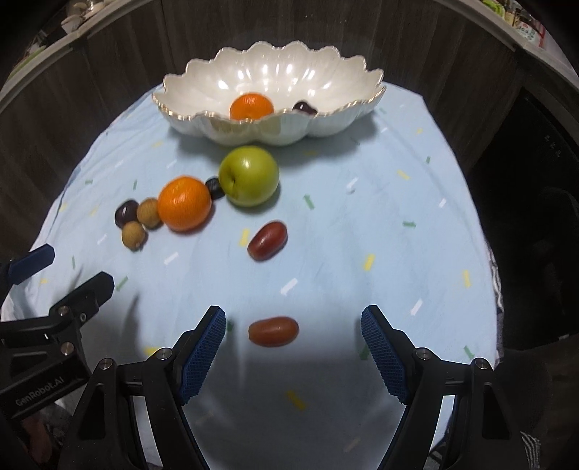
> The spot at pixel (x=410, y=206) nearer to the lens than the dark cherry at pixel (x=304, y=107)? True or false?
True.
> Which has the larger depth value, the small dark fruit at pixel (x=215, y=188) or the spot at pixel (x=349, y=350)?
small dark fruit at pixel (x=215, y=188)
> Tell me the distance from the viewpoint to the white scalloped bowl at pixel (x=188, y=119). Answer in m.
0.160
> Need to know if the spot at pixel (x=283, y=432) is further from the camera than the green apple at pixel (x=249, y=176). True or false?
False.
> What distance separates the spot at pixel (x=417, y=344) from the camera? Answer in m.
0.131
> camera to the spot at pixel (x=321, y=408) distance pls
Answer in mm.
114
